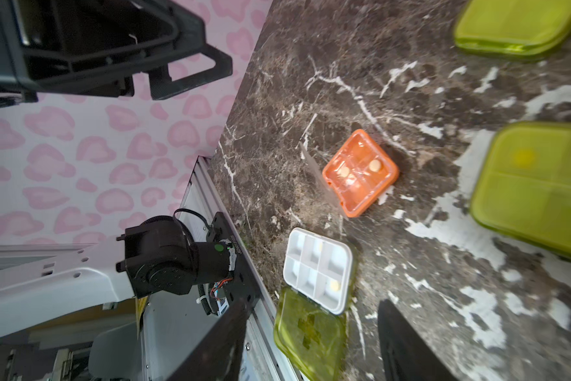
Suppose a radar at the camera lens pinged once. Would the echo off the orange plastic pillbox @ (x=360, y=171) arrive before the echo off the translucent yellow-green lid @ (x=549, y=194)?
Options: no | yes
no

A mislabeled point sits on the translucent yellow-green lid @ (x=549, y=194) although it was supposed to mark the orange plastic pillbox @ (x=360, y=171). Is the mistake an offset to the right or left?
Options: right | left
right

After rotating the frame by 180°, which direction from the translucent yellow-green lid @ (x=549, y=194), left or right, would you look to find the orange plastic pillbox @ (x=360, y=171)?
Options: left | right
right

